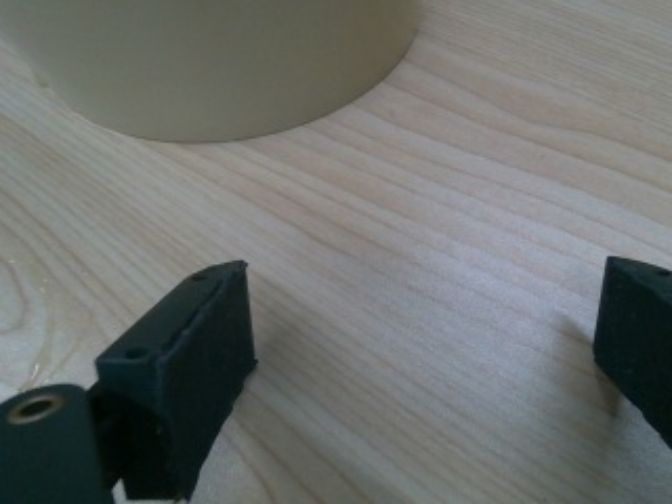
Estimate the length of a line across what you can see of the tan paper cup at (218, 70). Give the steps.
True span ≈ 9.8 cm
Edge pixels: (34, 70), (389, 70)
Span in pixels = 389 - 34 = 355 px
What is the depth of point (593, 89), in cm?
14.1
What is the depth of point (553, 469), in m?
0.09
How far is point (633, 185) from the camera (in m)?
0.12
